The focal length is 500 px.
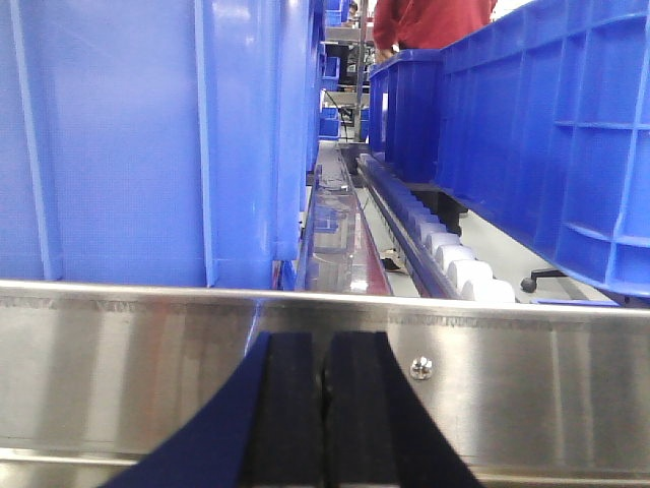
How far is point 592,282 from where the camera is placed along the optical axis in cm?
25.8

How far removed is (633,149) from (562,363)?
0.110 m

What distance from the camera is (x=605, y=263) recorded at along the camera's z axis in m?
0.256

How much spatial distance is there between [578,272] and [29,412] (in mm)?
270

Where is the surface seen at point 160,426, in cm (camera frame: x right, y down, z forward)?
(-6.2, 8.8, 21.3)

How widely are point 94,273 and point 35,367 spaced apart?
0.046m

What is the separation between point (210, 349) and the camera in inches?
8.51

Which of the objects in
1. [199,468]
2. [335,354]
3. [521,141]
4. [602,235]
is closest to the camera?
[199,468]

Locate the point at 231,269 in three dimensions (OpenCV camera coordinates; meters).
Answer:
(-0.036, 0.025, 0.238)

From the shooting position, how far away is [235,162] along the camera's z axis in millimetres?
227

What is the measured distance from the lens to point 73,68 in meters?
0.212

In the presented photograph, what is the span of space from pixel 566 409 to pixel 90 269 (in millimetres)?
218

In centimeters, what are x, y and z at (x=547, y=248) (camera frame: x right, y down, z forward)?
(14.0, 1.8, 29.3)

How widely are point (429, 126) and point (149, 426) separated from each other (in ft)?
1.692

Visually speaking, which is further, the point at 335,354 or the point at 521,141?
the point at 521,141

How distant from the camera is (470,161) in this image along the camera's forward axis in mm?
413

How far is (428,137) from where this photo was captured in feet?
2.100

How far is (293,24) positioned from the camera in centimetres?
24.3

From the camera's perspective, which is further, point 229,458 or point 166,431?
point 166,431

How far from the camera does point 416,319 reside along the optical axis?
0.706 feet

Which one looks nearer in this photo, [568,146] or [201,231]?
[201,231]

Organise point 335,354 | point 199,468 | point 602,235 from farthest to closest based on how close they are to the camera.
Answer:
point 602,235
point 335,354
point 199,468

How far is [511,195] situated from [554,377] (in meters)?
0.177
